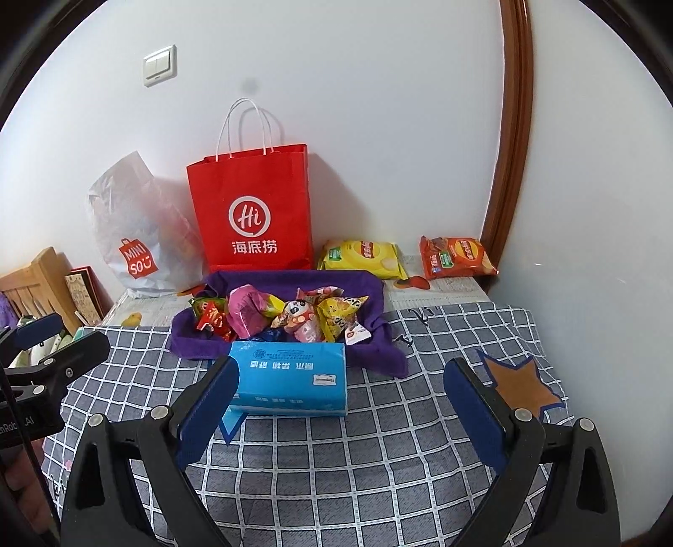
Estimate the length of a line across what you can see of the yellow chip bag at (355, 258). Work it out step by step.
Actual span ≈ 17.1 cm
Opposite edges: (321, 255), (399, 262)
Apparent span = √((399 - 321)² + (262 - 255)²) = 78 px
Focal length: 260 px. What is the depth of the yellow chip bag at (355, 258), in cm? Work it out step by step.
Depth = focal length × actual span / apparent span = 260 × 17.1 / 78 = 57.0 cm
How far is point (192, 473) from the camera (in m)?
0.207
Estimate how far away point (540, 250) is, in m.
0.450
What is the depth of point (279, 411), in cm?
28.8
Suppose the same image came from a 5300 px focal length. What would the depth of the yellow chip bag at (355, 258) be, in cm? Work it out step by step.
Depth = focal length × actual span / apparent span = 5300 × 17.1 / 78 = 1161.9 cm
